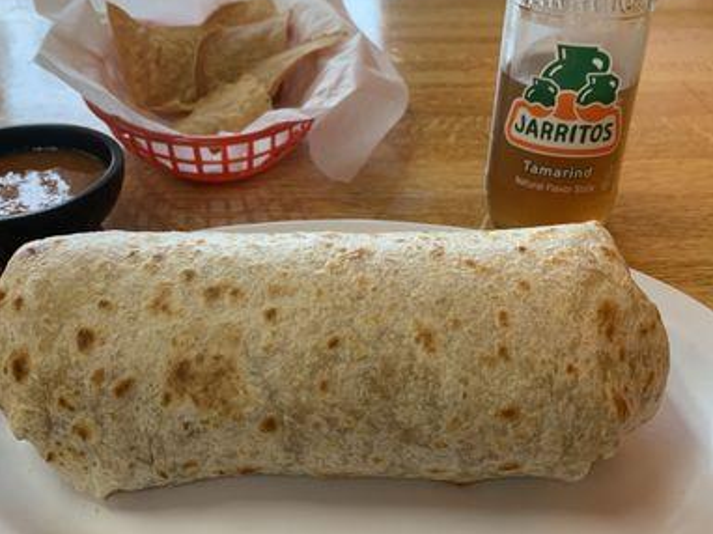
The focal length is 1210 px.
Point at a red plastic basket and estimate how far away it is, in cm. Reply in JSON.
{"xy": [208, 148], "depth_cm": 60.0}
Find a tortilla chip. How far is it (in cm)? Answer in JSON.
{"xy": [155, 58], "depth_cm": 65.1}
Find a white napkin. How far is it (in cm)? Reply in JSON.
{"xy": [310, 90], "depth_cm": 66.0}
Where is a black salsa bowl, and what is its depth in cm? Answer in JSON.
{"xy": [12, 226], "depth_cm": 51.9}
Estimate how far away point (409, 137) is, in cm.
68.1
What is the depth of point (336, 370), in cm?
43.6
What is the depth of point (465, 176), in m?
0.639
